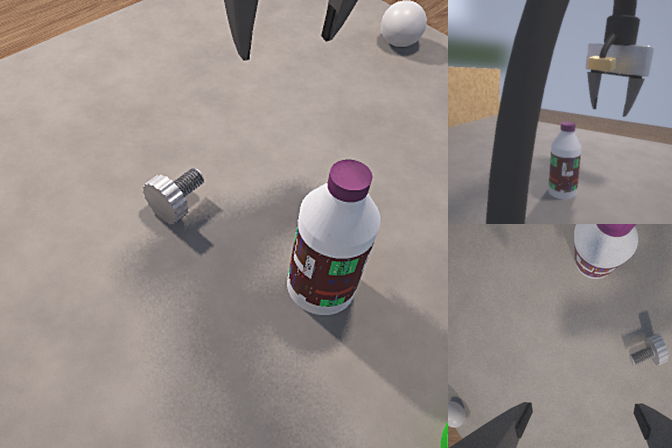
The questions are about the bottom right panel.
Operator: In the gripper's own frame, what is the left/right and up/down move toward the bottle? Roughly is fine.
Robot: Right by 2 cm, up by 12 cm.
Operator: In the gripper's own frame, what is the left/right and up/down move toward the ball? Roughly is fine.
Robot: Left by 26 cm, down by 12 cm.
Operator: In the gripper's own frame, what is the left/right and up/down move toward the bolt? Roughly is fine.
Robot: Right by 10 cm, up by 0 cm.
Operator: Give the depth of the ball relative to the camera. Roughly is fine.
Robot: 24 cm.
